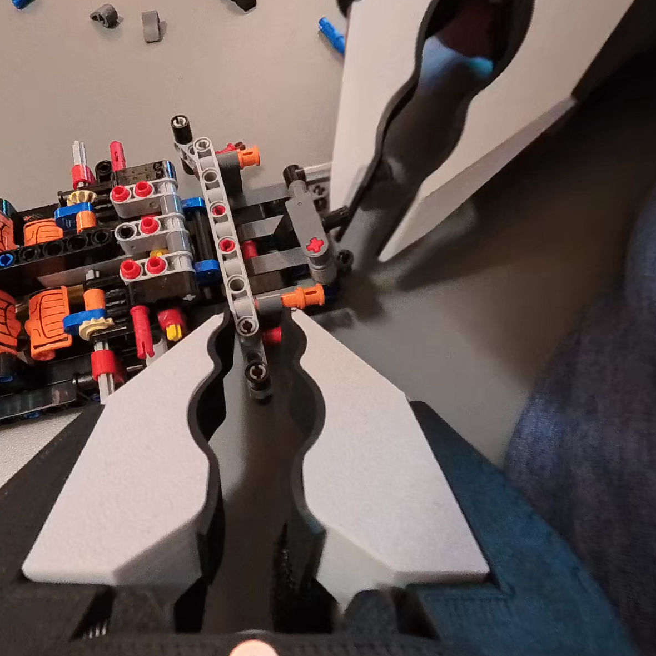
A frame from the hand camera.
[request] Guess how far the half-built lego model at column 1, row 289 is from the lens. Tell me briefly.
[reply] 136 millimeters, roughly.
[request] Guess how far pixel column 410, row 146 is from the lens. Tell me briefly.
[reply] 216 millimeters, roughly.
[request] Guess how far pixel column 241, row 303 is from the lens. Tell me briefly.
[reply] 144 millimeters, roughly.
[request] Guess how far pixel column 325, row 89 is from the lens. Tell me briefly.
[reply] 226 millimeters, roughly.
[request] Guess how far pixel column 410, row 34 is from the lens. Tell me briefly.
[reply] 136 millimeters, roughly.
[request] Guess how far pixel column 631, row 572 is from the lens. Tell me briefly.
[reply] 119 millimeters, roughly.
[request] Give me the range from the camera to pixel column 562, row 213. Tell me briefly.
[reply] It's about 208 millimeters away.
